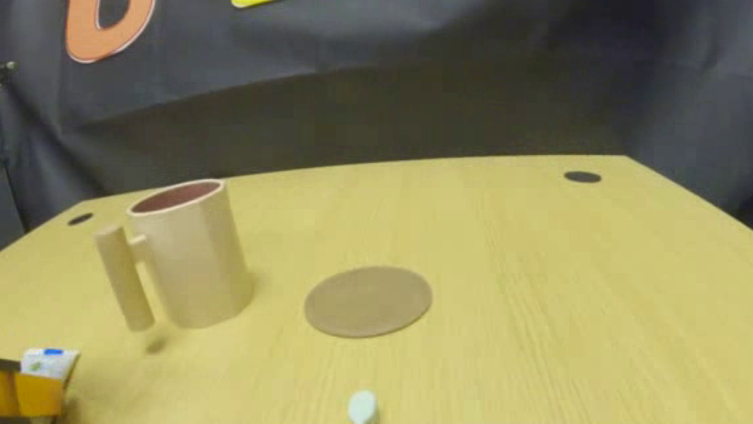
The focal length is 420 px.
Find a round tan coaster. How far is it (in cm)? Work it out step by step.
Pixel: (373, 300)
Edges: (304, 312), (431, 291)
Size in pixels = sqrt((431 - 304)^2 + (312 - 291)^2) = 129 px
True size: about 9.0 cm
Distance = focal length * true size / size in pixels = 420 * 9.0 / 129 = 29.3 cm
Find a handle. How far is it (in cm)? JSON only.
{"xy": [114, 244], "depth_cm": 20.7}
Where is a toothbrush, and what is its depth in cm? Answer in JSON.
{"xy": [361, 416], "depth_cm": 18.3}
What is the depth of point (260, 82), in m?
0.586
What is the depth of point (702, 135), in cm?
53.1
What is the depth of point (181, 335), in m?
0.271
